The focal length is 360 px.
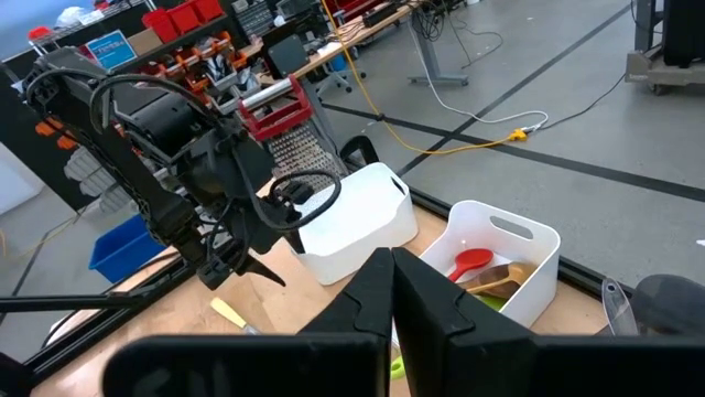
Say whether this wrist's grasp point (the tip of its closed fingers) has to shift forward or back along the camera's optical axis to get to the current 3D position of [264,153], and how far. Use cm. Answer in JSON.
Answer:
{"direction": "forward", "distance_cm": 28.2}

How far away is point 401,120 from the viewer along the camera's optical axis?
10.179 ft

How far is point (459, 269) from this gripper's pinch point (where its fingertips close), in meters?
0.35

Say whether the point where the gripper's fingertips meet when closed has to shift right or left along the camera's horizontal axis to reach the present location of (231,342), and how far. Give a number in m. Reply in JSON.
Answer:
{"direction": "left", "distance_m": 0.022}

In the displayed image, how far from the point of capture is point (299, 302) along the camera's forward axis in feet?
1.80

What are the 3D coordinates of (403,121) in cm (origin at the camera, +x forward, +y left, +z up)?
(306.6, -42.9, 68.4)

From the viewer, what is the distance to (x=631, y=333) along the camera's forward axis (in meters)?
0.29

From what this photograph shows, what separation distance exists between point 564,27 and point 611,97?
5.151 ft

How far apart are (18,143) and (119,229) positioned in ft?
6.06

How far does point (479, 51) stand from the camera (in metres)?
3.68

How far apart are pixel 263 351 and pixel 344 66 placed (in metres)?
5.03

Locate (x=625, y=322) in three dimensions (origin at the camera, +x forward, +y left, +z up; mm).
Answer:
(297, -229, -102)

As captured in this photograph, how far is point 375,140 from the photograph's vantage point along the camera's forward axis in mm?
2990

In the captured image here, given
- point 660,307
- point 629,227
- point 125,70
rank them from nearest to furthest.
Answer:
point 660,307 → point 629,227 → point 125,70

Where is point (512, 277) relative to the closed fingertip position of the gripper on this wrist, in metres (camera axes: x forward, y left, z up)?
(0.283, -0.165, -0.065)

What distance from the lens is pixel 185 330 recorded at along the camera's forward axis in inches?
23.72

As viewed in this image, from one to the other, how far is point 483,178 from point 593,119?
76.4 centimetres

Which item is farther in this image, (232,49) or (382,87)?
(382,87)

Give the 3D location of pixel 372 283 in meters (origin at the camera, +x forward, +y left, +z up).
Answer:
(0.078, -0.004, -0.018)

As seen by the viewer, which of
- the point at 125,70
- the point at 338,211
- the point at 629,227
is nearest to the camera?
the point at 338,211

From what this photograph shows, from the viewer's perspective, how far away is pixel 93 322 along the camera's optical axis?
0.69 meters

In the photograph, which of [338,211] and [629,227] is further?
[629,227]

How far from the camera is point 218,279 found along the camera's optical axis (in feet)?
1.41

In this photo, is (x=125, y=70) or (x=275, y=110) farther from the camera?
(x=125, y=70)

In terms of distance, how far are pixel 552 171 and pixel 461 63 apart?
2.08 meters

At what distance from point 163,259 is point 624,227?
1.69m

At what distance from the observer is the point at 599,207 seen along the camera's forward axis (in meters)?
1.58
